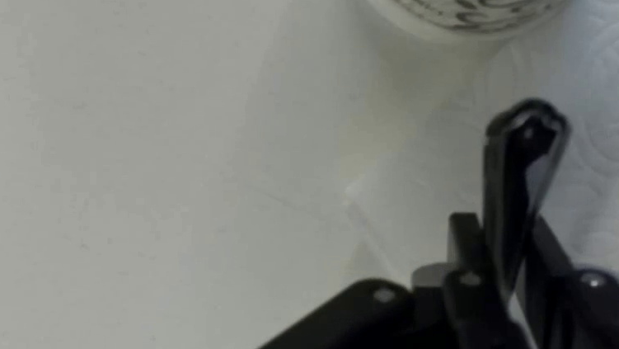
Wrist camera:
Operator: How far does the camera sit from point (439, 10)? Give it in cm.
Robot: Approximately 17.7 centimetres.
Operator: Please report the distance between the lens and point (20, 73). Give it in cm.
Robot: Approximately 21.6 centimetres.
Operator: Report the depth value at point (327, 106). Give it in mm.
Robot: Approximately 219 millimetres.
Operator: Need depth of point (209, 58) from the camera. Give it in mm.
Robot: Approximately 216 millimetres.
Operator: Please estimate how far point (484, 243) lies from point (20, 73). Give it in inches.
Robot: Approximately 6.5 inches.
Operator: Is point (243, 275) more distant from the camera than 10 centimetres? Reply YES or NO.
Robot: YES.
